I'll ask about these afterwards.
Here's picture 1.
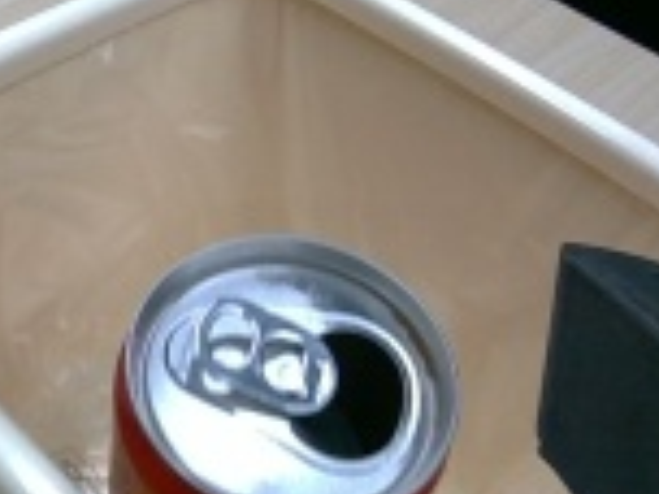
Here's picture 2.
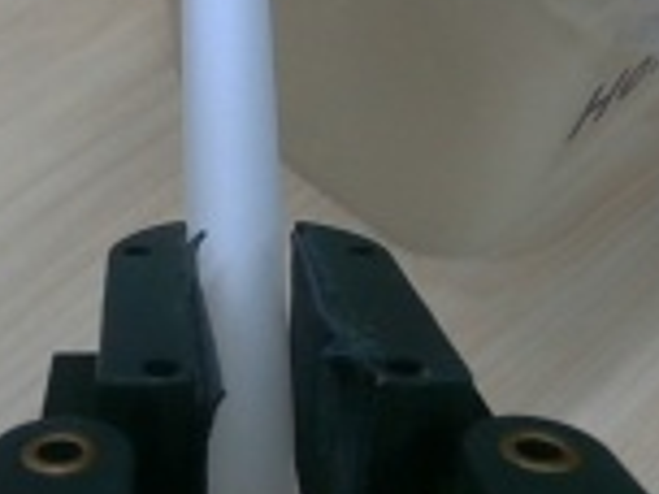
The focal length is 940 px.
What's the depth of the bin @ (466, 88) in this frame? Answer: 23.9 cm
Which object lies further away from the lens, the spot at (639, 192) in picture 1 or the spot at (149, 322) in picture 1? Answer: The spot at (639, 192) in picture 1
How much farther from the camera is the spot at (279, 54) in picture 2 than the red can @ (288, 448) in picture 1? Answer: 13.0 cm
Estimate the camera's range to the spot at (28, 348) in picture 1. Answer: 25.6 cm
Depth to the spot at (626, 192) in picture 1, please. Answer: 22.8 cm
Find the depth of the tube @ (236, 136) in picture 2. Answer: 10.5 cm
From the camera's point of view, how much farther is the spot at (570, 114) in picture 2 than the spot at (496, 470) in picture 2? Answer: 18.7 cm
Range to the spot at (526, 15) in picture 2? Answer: 21.4 cm
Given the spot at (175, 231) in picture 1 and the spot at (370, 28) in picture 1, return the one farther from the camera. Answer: The spot at (175, 231) in picture 1
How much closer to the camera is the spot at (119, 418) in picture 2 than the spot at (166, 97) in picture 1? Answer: 17.9 cm
